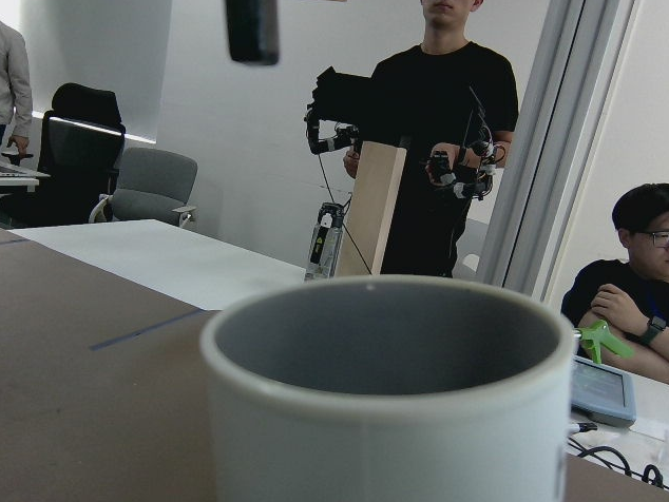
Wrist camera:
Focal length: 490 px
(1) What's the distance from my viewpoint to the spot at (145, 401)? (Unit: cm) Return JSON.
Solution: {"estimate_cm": 48}
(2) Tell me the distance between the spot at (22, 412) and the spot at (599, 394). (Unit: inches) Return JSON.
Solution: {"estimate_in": 35}
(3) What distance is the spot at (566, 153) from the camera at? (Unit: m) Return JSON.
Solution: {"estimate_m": 0.47}
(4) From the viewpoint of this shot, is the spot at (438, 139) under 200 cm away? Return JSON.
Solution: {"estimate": true}
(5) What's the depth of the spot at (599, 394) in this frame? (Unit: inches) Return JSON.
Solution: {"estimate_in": 35}
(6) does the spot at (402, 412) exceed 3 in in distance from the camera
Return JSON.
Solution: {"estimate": true}
